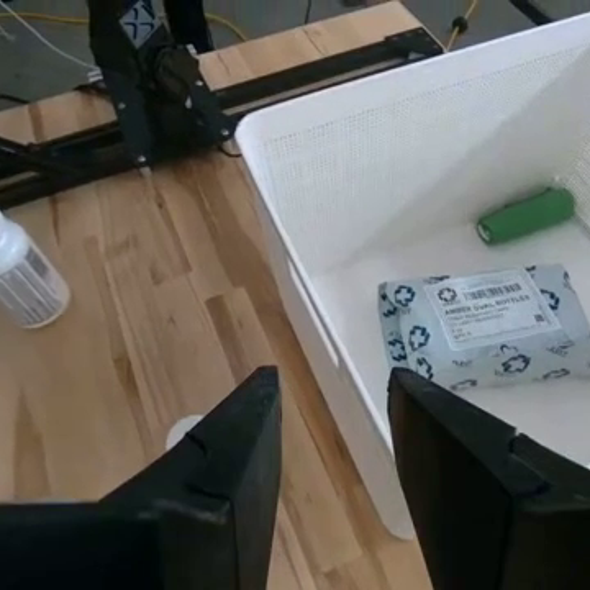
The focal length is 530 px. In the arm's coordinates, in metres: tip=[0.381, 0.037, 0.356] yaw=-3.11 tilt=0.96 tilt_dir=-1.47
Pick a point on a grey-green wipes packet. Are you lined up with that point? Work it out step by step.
Grey-green wipes packet: at (490, 325)
Spot straight below the gripper: (355, 580)
Gap right in the image ≈ 0.133 m
Gap up in the image ≈ 0.195 m
Image right, in the arm's axes = (cos(yaw), sin(yaw)) = (cos(-3.11), sin(-3.11)) = (-1.000, -0.032)
Image up, in the arm's axes = (-sin(yaw), cos(yaw)) = (0.032, -1.000)
Move = gap right × image right + gap up × image up = 0.133 × (-1.000, -0.032) + 0.195 × (0.032, -1.000) = (-0.127, -0.199) m
New position = tip + move = (0.381, 0.037) + (-0.127, -0.199) = (0.254, -0.162) m
Length of the move = √((-0.127)² + (-0.199)²) = 0.236 m
Lined up (within 0.02 m)? 0.236 ≥ 0.02, so no
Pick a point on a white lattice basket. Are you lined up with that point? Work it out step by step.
White lattice basket: at (446, 148)
Spot straight below the gripper: (355, 580)
Gap right in the image ≈ 0.106 m
Gap up in the image ≈ 0.332 m
Image right, in the arm's axes = (cos(yaw), sin(yaw)) = (cos(-3.11), sin(-3.11)) = (-1.000, -0.032)
Image up, in the arm's axes = (-sin(yaw), cos(yaw)) = (0.032, -1.000)
Move = gap right × image right + gap up × image up = 0.106 × (-1.000, -0.032) + 0.332 × (0.032, -1.000) = (-0.095, -0.335) m
New position = tip + move = (0.381, 0.037) + (-0.095, -0.335) = (0.286, -0.298) m
Length of the move = √((-0.095)² + (-0.335)²) = 0.348 m
Lined up (within 0.02 m)? 0.348 ≥ 0.02, so no
